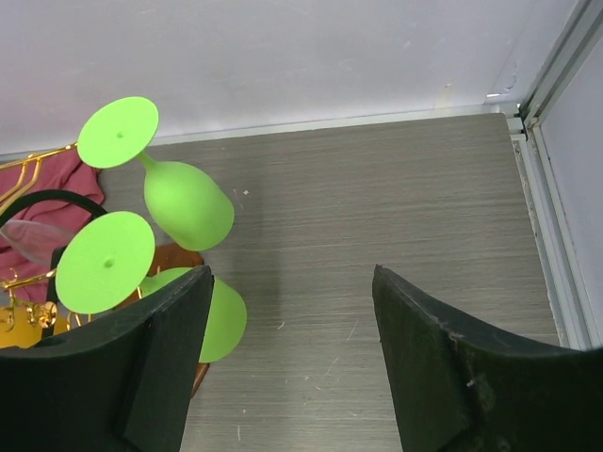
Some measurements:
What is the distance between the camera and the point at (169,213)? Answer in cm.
~37.4cm.
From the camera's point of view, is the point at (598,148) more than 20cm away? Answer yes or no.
Yes.
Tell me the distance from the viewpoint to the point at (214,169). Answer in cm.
~59.7cm.
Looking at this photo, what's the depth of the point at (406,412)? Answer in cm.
~10.6cm.
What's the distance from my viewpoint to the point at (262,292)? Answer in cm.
~50.6cm.
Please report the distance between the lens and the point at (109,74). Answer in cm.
~53.2cm.
